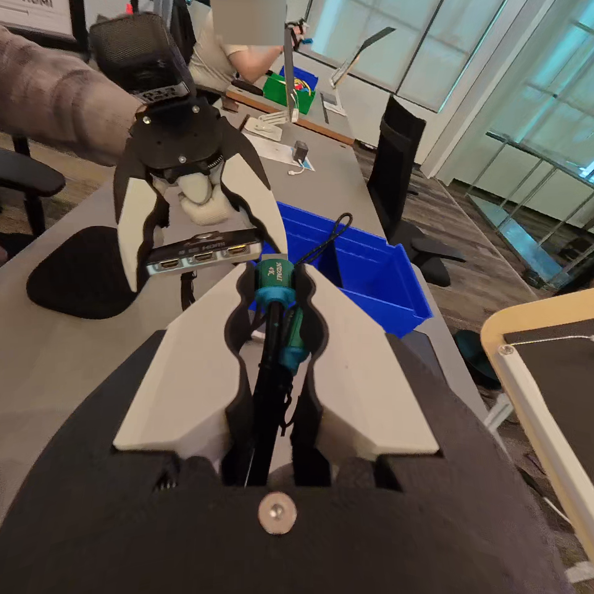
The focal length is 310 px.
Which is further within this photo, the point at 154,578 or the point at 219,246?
the point at 219,246

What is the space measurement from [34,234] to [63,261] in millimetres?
483

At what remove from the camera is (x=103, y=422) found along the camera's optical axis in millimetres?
64

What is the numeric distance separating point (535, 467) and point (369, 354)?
1.898 meters

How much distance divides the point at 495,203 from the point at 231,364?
6168 mm

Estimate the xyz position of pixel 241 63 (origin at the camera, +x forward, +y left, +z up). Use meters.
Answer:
(1.672, 0.306, 1.263)

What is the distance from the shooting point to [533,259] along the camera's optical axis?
356.9 centimetres

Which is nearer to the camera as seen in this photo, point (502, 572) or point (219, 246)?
point (502, 572)

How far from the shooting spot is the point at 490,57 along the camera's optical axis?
4.337 meters

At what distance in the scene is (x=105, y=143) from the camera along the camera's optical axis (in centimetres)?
32.4

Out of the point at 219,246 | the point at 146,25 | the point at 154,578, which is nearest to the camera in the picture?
the point at 154,578

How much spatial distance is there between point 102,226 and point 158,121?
0.315m

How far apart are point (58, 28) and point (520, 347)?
867 millimetres

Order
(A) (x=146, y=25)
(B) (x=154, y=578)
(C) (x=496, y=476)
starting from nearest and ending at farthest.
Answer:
(B) (x=154, y=578), (C) (x=496, y=476), (A) (x=146, y=25)

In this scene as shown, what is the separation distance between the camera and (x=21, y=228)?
53.01 inches

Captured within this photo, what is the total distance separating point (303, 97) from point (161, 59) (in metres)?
1.887

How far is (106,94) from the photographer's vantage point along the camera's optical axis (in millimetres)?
313

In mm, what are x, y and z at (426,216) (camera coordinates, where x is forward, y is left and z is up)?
(3556, -1423, 889)

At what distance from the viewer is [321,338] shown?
97 millimetres

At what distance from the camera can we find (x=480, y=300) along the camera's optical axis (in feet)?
8.299

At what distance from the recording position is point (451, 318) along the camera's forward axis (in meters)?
2.163

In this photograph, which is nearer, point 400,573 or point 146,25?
point 400,573

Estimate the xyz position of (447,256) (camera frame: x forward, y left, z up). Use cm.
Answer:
(127.6, -59.3, 16.0)
